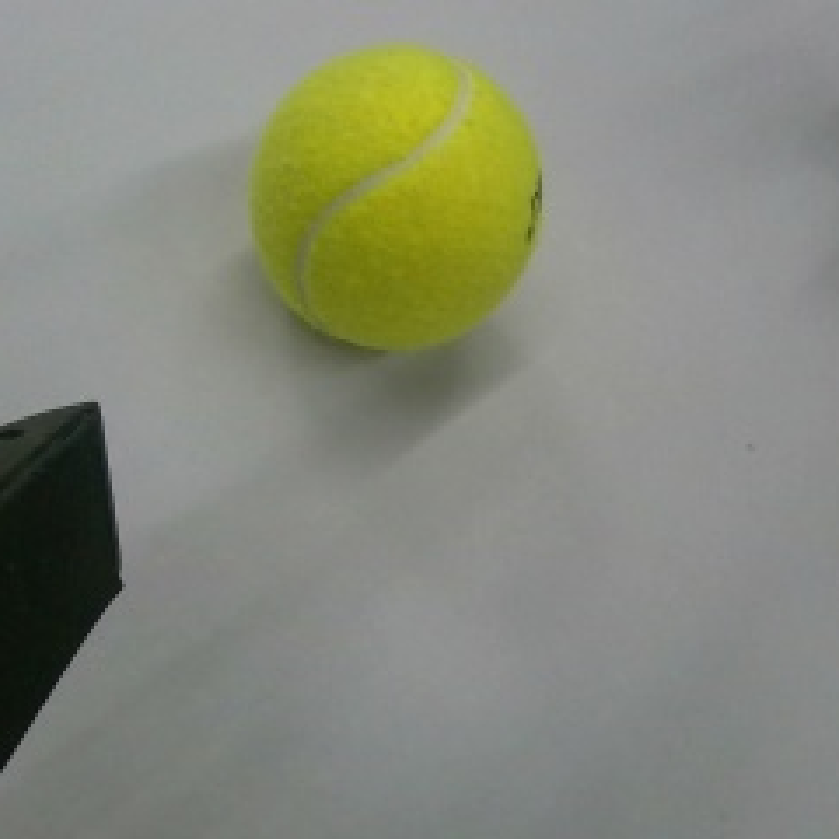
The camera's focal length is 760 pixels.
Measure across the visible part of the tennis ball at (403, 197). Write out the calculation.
Actual span ≈ 6.1 cm
Opposite edges: (249, 197), (540, 197)
Apparent span = 540 − 249 = 291 px
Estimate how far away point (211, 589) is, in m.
0.158
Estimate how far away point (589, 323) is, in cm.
22.0
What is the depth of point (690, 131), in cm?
27.5
